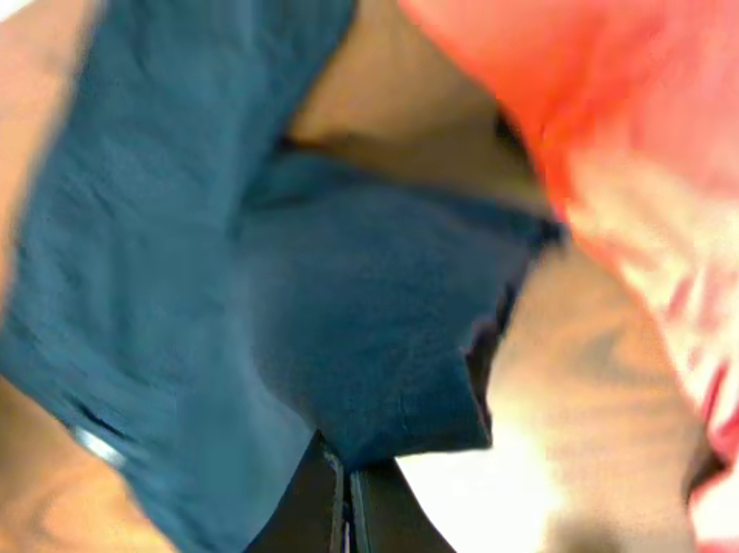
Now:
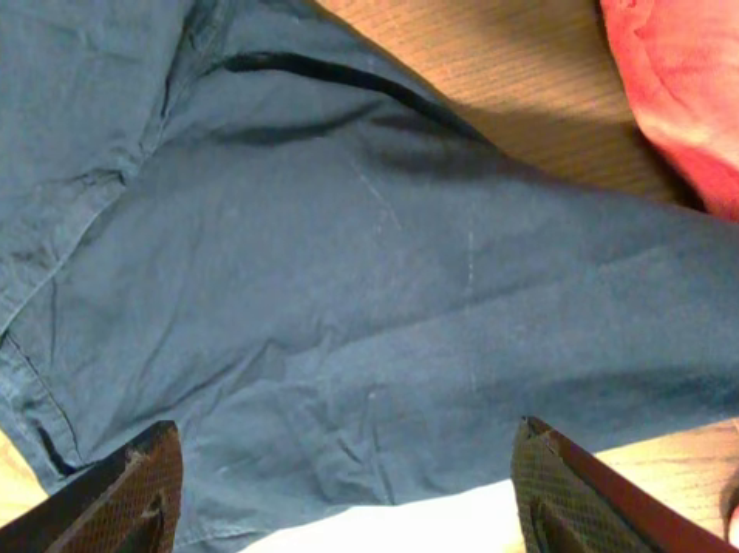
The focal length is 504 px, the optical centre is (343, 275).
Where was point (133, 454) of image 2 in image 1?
on the gripper
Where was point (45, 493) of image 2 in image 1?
[152, 534]
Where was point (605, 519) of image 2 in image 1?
on the gripper
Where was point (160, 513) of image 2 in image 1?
on the gripper
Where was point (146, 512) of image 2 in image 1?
on the gripper
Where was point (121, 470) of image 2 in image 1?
on the gripper
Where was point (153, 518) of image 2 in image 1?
on the gripper
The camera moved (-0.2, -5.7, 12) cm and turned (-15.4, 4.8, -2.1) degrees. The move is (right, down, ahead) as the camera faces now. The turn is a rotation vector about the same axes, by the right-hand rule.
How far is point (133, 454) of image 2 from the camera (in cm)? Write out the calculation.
Match in image 1: it moves with the camera, so can't triangulate
Estimated depth ≈ 7.7 cm
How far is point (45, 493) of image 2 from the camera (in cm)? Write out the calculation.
Match in image 1: (152, 534)
Lens distortion: small
Without the rotation = (152, 534) rotated by (15.4, -4.8, 2.1) degrees = (116, 379)
Disparity in y = 379 - 493 = -114 px
Pixels from centre = 379 - 275 = 104 px
Depth = (focal length * move down - pixels from centre * move ahead) / disparity = (504 * (-5.7) - 104 * 12) / (-114) = (-2872.8 - 1248) / (-114) = -4120.8 / (-114) = 36.1 cm
